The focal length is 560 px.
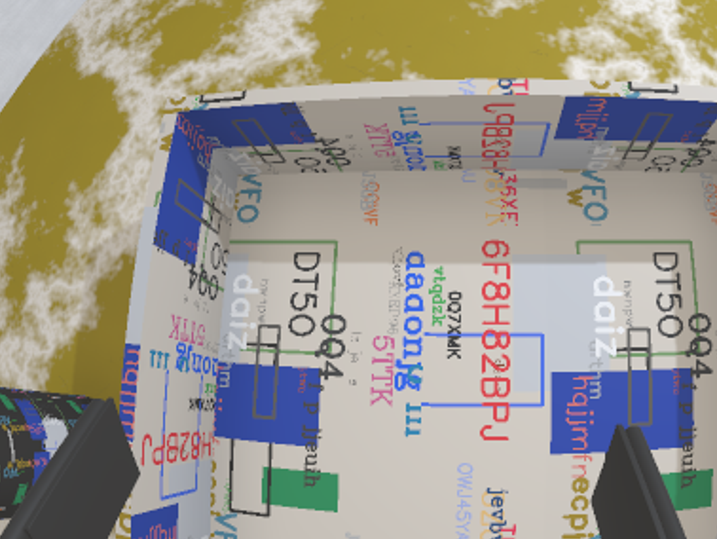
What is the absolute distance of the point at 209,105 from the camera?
0.790 ft

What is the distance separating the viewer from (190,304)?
263 mm

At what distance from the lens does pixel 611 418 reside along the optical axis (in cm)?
24.6

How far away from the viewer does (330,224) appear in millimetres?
299

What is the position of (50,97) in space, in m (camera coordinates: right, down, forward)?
(-0.242, -0.129, 0.374)

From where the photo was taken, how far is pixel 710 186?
0.262m

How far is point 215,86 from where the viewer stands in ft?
1.119

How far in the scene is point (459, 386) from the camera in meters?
0.265

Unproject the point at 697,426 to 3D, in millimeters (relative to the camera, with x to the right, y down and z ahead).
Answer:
(168, 81, 236)

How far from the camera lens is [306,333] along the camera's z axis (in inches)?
11.30

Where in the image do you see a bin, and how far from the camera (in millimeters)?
(473,386), 264 millimeters
